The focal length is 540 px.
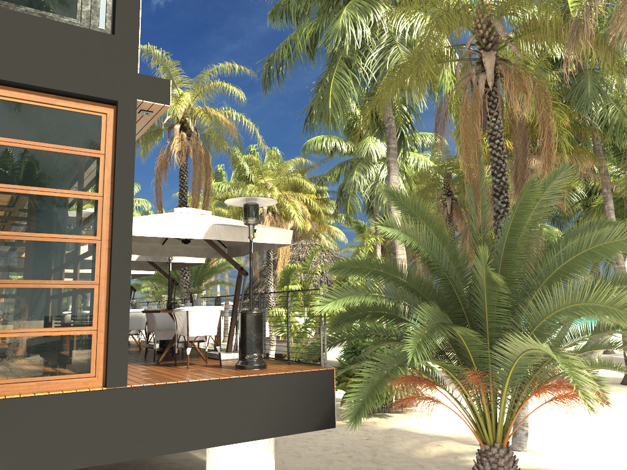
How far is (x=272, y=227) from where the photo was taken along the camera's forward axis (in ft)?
26.1

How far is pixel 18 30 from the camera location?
5303 millimetres

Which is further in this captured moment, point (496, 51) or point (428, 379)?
point (496, 51)

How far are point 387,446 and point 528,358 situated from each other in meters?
3.76

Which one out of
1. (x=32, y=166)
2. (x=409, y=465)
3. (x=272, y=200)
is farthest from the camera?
(x=409, y=465)

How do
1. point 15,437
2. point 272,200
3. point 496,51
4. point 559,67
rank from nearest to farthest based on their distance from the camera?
point 15,437 → point 272,200 → point 496,51 → point 559,67

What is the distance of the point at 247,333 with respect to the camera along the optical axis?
6726mm

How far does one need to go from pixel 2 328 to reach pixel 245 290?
22276mm

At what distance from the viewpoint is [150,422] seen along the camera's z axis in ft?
17.9

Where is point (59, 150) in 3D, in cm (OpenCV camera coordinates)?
(-254, -74, 543)

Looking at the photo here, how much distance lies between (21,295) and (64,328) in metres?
0.50

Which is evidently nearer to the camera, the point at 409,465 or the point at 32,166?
the point at 32,166

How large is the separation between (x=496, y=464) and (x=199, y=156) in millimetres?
16810

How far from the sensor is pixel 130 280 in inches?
218

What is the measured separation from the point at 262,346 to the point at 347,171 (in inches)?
1137

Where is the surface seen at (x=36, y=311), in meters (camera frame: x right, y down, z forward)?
(-2.62, 0.82, 5.13)

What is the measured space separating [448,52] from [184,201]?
44.0 ft

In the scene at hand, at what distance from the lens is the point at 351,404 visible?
19.9ft

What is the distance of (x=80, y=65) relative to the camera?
5574 millimetres

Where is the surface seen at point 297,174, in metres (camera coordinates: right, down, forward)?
(-0.95, -2.96, 31.77)

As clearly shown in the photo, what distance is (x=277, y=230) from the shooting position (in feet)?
25.6

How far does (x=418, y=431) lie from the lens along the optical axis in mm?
10903
